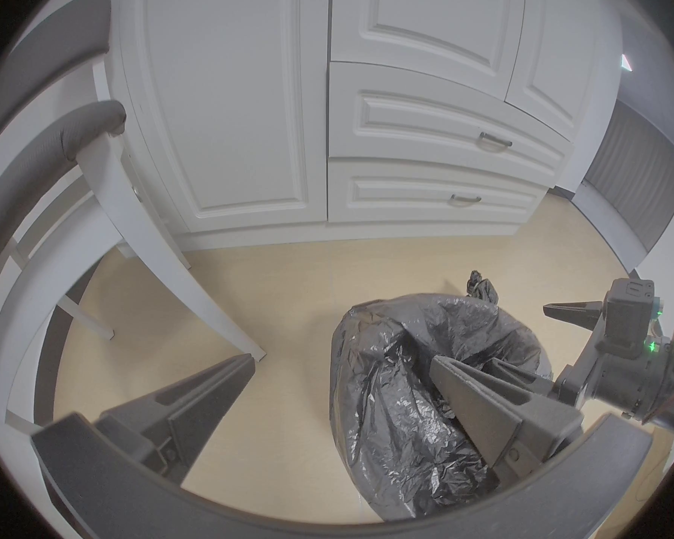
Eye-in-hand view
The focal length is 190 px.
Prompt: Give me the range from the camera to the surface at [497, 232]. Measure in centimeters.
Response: The depth of the surface at [497, 232] is 62.5cm.

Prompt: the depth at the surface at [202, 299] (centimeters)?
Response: The distance between the lens and the surface at [202, 299] is 18.6cm.

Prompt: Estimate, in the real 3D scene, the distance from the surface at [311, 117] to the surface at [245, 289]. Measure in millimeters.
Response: A straight line from the surface at [311, 117] to the surface at [245, 289] would be 423mm long.

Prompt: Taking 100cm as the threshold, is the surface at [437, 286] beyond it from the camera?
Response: no

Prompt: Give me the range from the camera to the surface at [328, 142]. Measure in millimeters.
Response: The z-distance from the camera to the surface at [328, 142] is 348mm.

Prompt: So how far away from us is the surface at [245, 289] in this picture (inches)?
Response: The z-distance from the camera to the surface at [245, 289] is 18.8in.

